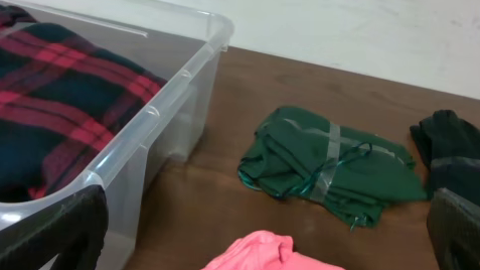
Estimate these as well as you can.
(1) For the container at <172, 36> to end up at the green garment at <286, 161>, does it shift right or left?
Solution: right
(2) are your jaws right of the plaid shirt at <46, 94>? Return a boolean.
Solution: true
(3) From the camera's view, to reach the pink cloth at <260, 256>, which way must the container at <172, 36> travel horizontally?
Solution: right
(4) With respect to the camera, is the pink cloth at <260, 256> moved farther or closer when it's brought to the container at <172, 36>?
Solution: farther
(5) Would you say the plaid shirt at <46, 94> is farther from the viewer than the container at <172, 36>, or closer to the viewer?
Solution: closer
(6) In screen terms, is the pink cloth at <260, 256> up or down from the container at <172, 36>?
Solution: down
